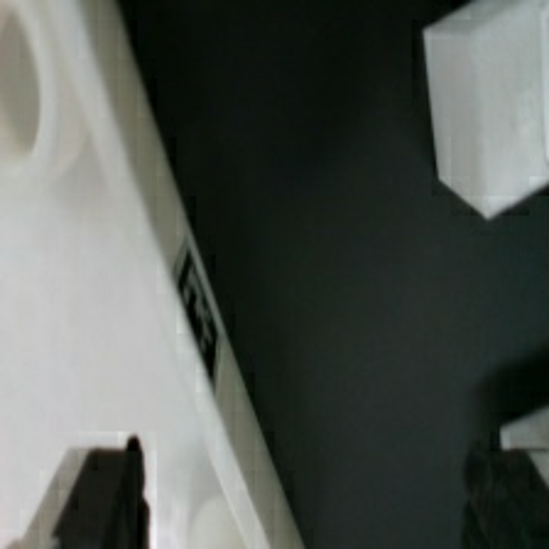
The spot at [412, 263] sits 14.2 cm from the camera.
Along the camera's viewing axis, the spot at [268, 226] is 13.5 cm out.
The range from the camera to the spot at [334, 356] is 14.7 cm.
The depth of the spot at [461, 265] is 14.4 cm.
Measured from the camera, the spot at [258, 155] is 13.1 cm away.
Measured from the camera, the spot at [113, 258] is 13.2 cm away.
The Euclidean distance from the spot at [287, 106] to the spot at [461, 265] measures 7.3 cm.
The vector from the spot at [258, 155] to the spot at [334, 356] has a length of 5.2 cm.
